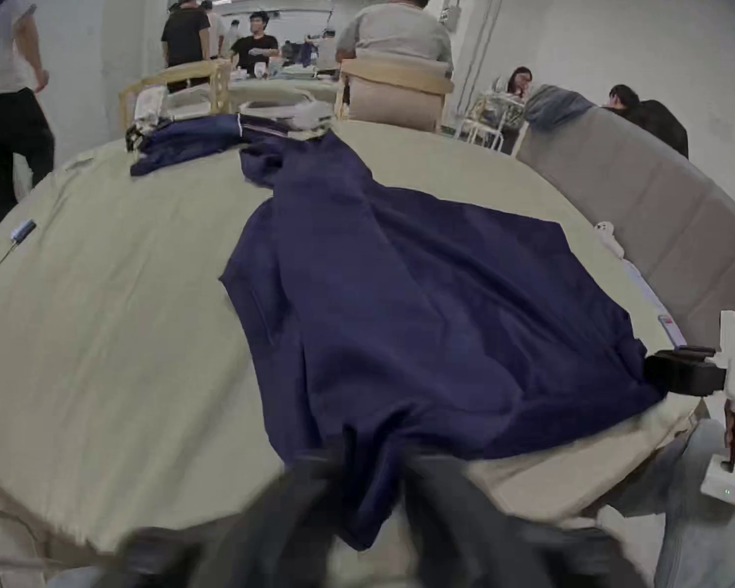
[request] Which is farther from the spot the photo was taken from, the surface at (404, 158) or the surface at (174, 377)? Reply in plain English.
[reply] That would be the surface at (404, 158).
[request] Which is farther from the spot the photo was taken from, the surface at (542, 288) or the surface at (388, 82)? Reply in plain English.
[reply] That would be the surface at (388, 82).
[request] Which is farther from the spot the photo was taken from, the surface at (236, 321) or the surface at (260, 163)? Reply in plain English.
[reply] That would be the surface at (260, 163).
[request] I need the actual distance from the surface at (388, 82) to the surface at (542, 288), not the on-screen one. Reply in plain English.
[reply] Roughly 109.5 cm in a straight line.
